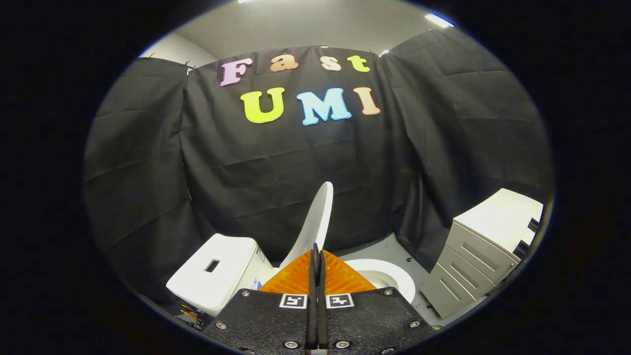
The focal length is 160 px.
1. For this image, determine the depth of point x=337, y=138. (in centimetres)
It's about 110.7 centimetres away.
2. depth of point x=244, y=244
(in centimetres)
Approximately 44.8 centimetres.
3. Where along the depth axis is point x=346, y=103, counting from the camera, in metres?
Its depth is about 1.087 metres.
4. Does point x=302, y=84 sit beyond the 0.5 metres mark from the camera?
Yep.
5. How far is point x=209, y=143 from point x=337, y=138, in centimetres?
I get 91.3 centimetres.
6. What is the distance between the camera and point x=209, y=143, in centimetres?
The depth is 88.3 centimetres.
